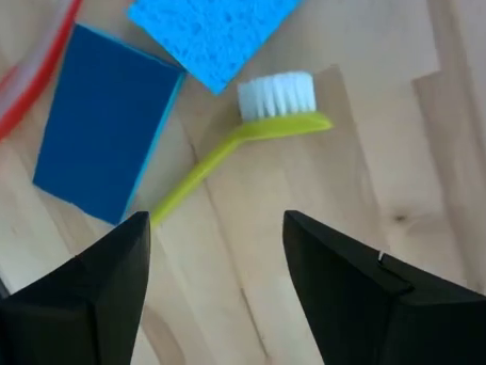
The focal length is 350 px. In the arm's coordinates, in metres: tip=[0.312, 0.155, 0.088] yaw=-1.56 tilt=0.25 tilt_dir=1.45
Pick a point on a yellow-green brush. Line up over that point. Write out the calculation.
Yellow-green brush: at (223, 154)
Spot straight below the gripper: (254, 151)
Offset right in the picture ≈ -0.015 m
Offset up in the picture ≈ 0.002 m
Picture right, in the arm's axes = (cos(yaw), sin(yaw)) = (cos(-1.56), sin(-1.56)) = (0.011, -1.000)
Picture up, in the arm's axes = (-sin(yaw), cos(yaw)) = (1.000, 0.011)
Move = offset right × picture right + offset up × picture up = -0.015 × (0.011, -1.000) + 0.002 × (1.000, 0.011) = (0.002, 0.015) m
Goal = tip + move = (0.312, 0.155) + (0.002, 0.015) = (0.314, 0.170) m
Distance to move = √(0.002² + 0.015²) = 0.015 m
Lined up to begin with (within 0.02 m)? 0.015 < 0.02, so yes
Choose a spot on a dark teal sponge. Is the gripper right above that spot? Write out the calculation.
Dark teal sponge: at (106, 131)
Spot straight below the gripper: (254, 151)
Offset right in the picture ≈ -0.084 m
Offset up in the picture ≈ 0.010 m
Picture right, in the arm's axes = (cos(yaw), sin(yaw)) = (cos(-1.56), sin(-1.56)) = (0.011, -1.000)
Picture up, in the arm's axes = (-sin(yaw), cos(yaw)) = (1.000, 0.011)
Move = offset right × picture right + offset up × picture up = -0.084 × (0.011, -1.000) + 0.010 × (1.000, 0.011) = (0.009, 0.084) m
Goal = tip + move = (0.312, 0.155) + (0.009, 0.084) = (0.321, 0.239) m
Distance to move = √(0.009² + 0.084²) = 0.084 m
Lined up (within 0.02 m)? 0.084 ≥ 0.02, so no
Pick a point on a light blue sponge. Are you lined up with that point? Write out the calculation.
Light blue sponge: at (215, 18)
Spot straight below the gripper: (254, 151)
Offset right in the picture ≈ -0.020 m
Offset up in the picture ≈ 0.069 m
Picture right, in the arm's axes = (cos(yaw), sin(yaw)) = (cos(-1.56), sin(-1.56)) = (0.011, -1.000)
Picture up, in the arm's axes = (-sin(yaw), cos(yaw)) = (1.000, 0.011)
Move = offset right × picture right + offset up × picture up = -0.020 × (0.011, -1.000) + 0.069 × (1.000, 0.011) = (0.069, 0.021) m
Goal = tip + move = (0.312, 0.155) + (0.069, 0.021) = (0.381, 0.176) m
Distance to move = √(0.069² + 0.021²) = 0.072 m
Lined up (within 0.02 m)? 0.072 ≥ 0.02, so no
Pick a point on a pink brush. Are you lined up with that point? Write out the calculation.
Pink brush: at (14, 92)
Spot straight below the gripper: (254, 151)
Offset right in the picture ≈ -0.133 m
Offset up in the picture ≈ 0.032 m
Picture right, in the arm's axes = (cos(yaw), sin(yaw)) = (cos(-1.56), sin(-1.56)) = (0.011, -1.000)
Picture up, in the arm's axes = (-sin(yaw), cos(yaw)) = (1.000, 0.011)
Move = offset right × picture right + offset up × picture up = -0.133 × (0.011, -1.000) + 0.032 × (1.000, 0.011) = (0.031, 0.133) m
Goal = tip + move = (0.312, 0.155) + (0.031, 0.133) = (0.343, 0.288) m
Distance to move = √(0.031² + 0.133²) = 0.137 m
Lined up (within 0.02 m)? 0.137 ≥ 0.02, so no
